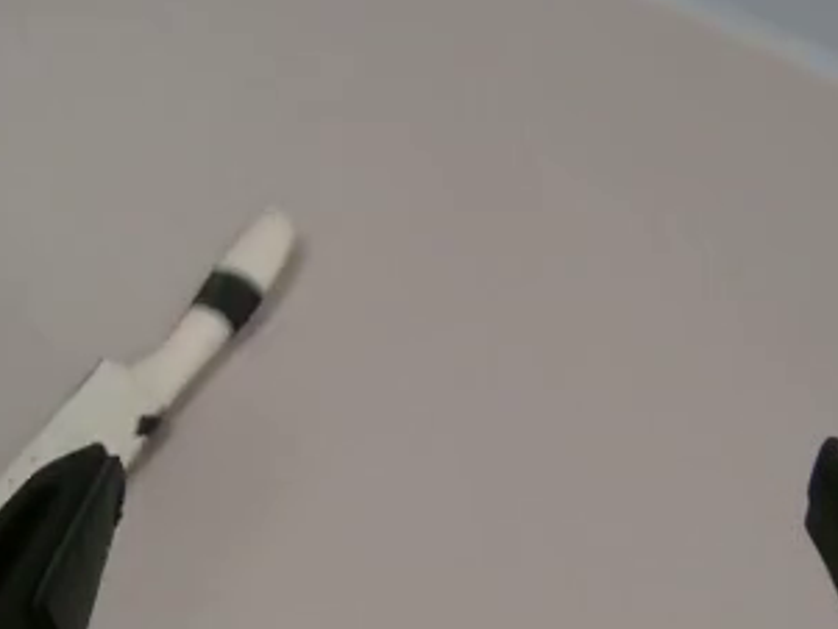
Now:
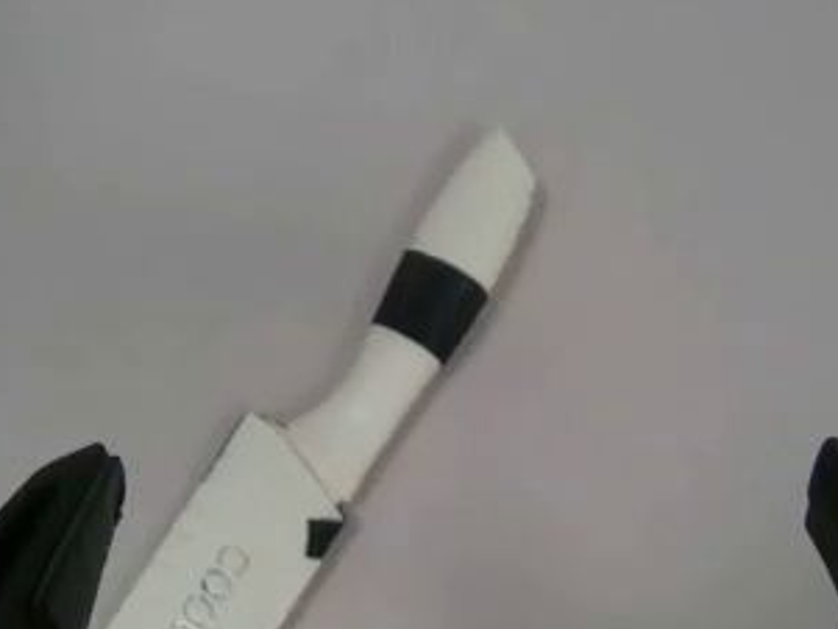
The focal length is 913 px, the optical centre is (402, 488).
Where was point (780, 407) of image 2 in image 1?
[438, 352]
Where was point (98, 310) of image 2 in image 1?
[21, 306]
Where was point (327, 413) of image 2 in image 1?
[156, 358]
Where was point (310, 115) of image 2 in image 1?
[160, 205]
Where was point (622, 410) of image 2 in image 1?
[340, 355]
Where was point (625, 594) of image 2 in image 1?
[341, 460]
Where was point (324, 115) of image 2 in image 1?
[168, 205]
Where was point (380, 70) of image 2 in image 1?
[202, 183]
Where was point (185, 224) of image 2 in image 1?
[79, 260]
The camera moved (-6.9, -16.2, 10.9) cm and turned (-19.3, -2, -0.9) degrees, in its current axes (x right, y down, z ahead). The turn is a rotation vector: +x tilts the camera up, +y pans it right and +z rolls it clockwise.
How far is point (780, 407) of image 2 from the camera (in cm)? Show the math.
Same point in image 1: (438, 352)
Lens distortion: small
Without the rotation = (438, 352) rotated by (19.3, 2, 0.9) degrees = (481, 7)
Shift in y = 7 - 407 = -400 px
Pixels from centre = 7 - 488 = -481 px
Depth = (focal length * move down - pixels from centre * move ahead) / shift = (913 * (-16.2) - (-481) * 10.9) / (-400) = (-14790.6 - (-5242.9)) / (-400) = -9547.7 / (-400) = 23.9 cm
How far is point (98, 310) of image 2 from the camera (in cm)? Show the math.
Same point in image 1: (21, 306)
Lens distortion: small
Without the rotation = (21, 306) rotated by (19.3, 2, 0.9) degrees = (14, -52)
Shift in y = -52 - 310 = -362 px
Pixels from centre = -52 - 488 = -540 px
Depth = (focal length * move down - pixels from centre * move ahead) / shift = (913 * (-16.2) - (-540) * 10.9) / (-362) = (-14790.6 - (-5886)) / (-362) = -8904.6 / (-362) = 24.6 cm
